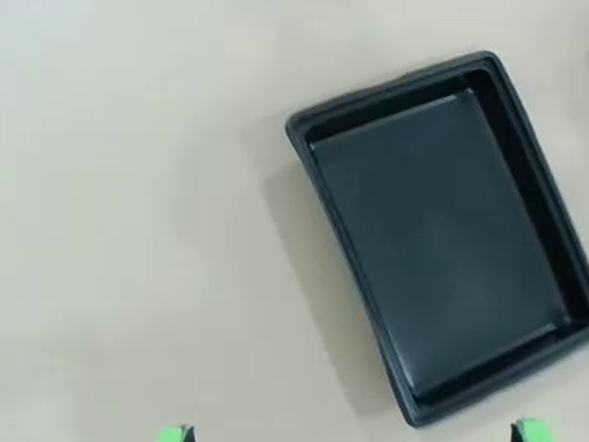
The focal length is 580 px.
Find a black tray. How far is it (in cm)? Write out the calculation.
Position in the image: (427, 168)
Endpoints: (390, 83), (512, 380)
Span in the image = √((512 - 390)² + (380 - 83)²) = 321 px
Real span ≈ 18.7 cm
Distance from the camera = focal length × real span / span in the image = 580 × 18.7 / 321 = 33.8 cm
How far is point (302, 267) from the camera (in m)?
0.340
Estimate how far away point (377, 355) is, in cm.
34.2
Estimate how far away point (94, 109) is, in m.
0.330
